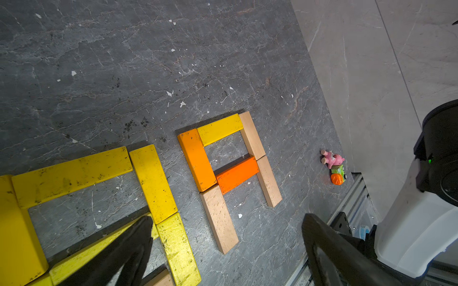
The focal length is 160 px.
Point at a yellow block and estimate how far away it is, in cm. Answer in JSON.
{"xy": [45, 184], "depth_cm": 15.3}
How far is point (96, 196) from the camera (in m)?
0.18
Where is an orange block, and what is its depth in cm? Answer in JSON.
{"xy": [239, 173], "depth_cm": 27.7}
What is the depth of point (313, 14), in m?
0.57
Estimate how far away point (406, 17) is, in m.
0.42
